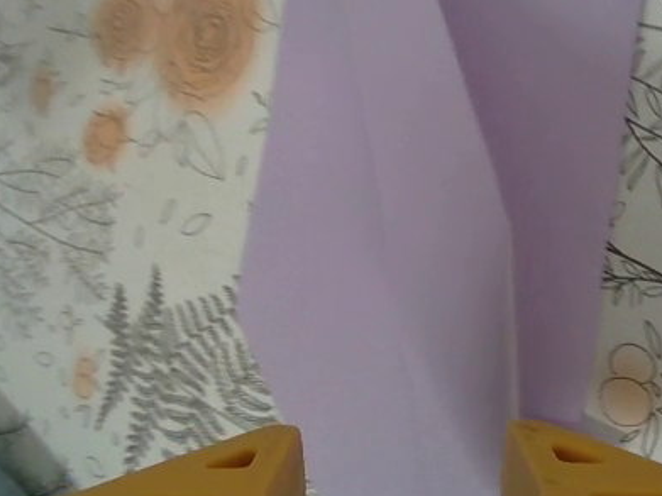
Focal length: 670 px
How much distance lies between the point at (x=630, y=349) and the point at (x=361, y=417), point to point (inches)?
2.7 inches or so.

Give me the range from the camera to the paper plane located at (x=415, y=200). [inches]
It's about 5.9 inches away.

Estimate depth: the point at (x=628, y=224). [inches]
Roughly 5.0 inches.

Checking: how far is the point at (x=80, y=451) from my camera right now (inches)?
Roughly 9.4 inches.

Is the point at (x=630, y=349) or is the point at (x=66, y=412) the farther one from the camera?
Farther: the point at (x=66, y=412)

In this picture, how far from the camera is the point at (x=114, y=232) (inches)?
9.0 inches or so.

